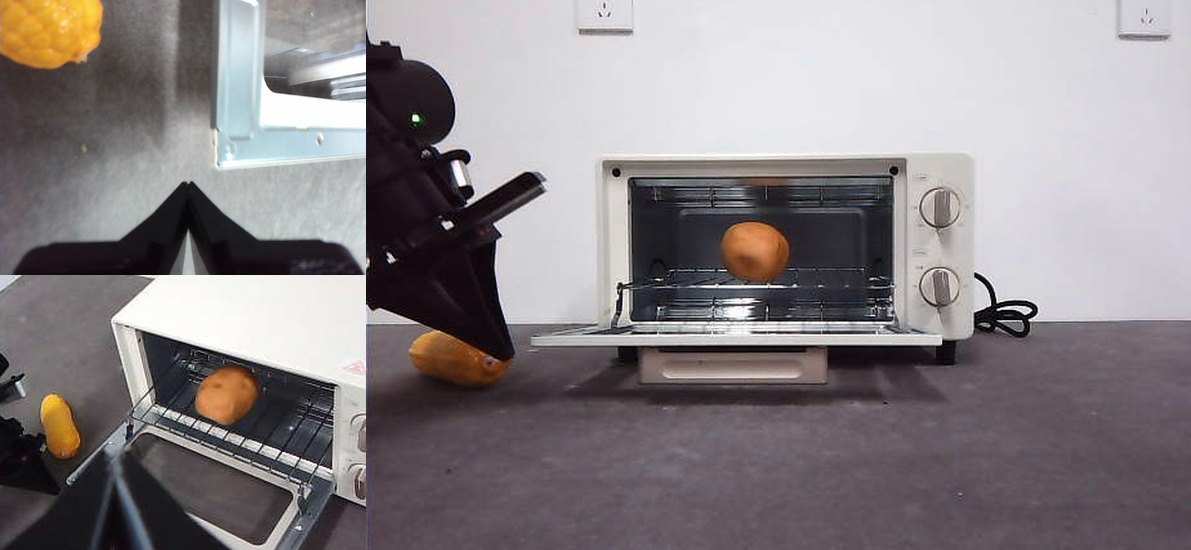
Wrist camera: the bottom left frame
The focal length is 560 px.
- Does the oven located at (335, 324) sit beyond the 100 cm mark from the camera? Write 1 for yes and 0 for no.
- 0
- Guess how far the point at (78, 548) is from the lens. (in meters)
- 0.087 m or so.
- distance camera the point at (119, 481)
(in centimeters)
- Approximately 11.2 cm.
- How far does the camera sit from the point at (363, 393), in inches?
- 22.6 in or so.
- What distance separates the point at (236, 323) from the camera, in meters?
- Approximately 0.671 m.
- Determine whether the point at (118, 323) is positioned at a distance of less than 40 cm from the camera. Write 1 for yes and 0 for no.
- 0
